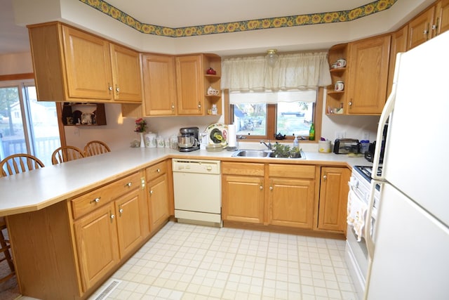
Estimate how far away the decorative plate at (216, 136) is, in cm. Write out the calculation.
Endpoints: (216, 123), (216, 144)
Physical span ≈ 28.0 cm
Span in pixels = 144 - 123 = 21 px
Focal length ≈ 230 px
Depth = focal length × physical span / span in pixels = 230 × 28.0 / 21 = 306.7 cm
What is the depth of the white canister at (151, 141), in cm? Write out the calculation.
Endpoints: (150, 132), (150, 147)
Physical span ≈ 21.8 cm
Span in pixels = 147 - 132 = 15 px
Depth = focal length × physical span / span in pixels = 230 × 21.8 / 15 = 334.3 cm
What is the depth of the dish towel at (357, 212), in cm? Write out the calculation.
Endpoints: (351, 189), (358, 241)
Physical span ≈ 38.5 cm
Span in pixels = √((358 - 351)² + (241 - 189)²) = 52 px
Depth = focal length × physical span / span in pixels = 230 × 38.5 / 52 = 170.3 cm
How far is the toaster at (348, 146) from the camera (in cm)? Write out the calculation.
Endpoints: (333, 146), (360, 146)
Physical span ≈ 31.0 cm
Span in pixels = 360 - 333 = 27 px
Depth = focal length × physical span / span in pixels = 230 × 31.0 / 27 = 264.1 cm
